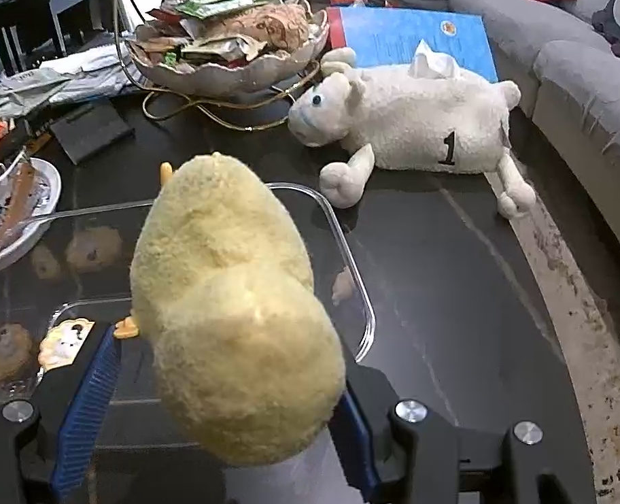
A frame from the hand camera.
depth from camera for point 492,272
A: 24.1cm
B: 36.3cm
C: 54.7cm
B
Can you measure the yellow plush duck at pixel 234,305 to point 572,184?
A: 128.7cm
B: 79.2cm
A
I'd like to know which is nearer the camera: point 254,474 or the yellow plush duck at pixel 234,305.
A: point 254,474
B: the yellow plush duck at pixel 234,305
B
